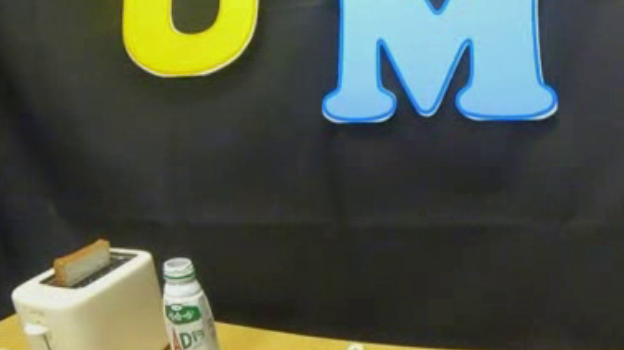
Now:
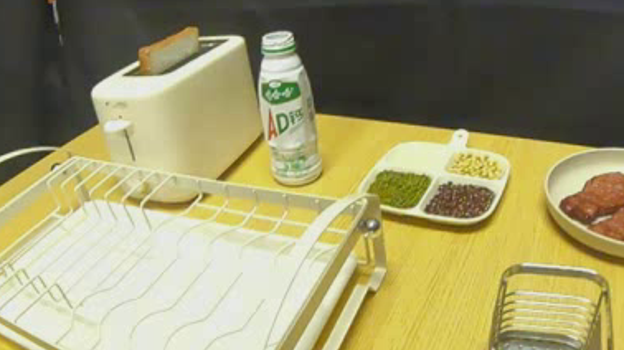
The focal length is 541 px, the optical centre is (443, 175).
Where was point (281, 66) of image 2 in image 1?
[182, 292]
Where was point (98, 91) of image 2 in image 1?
[17, 294]
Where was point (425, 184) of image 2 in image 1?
out of view
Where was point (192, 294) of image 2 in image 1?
out of view
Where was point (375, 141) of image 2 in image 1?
out of view
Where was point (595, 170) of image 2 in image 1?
out of view
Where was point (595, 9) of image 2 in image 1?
[477, 219]
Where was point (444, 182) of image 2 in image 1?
out of view
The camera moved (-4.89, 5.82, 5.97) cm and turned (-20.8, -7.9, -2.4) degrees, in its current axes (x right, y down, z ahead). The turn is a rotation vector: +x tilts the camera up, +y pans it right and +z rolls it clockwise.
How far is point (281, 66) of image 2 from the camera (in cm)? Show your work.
Match in image 1: (182, 292)
Lens distortion: too large to triangulate
Estimated depth ~ 55.8 cm
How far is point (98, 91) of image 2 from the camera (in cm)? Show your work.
Match in image 1: (17, 294)
Lens distortion: too large to triangulate
Estimated depth ~ 51.6 cm
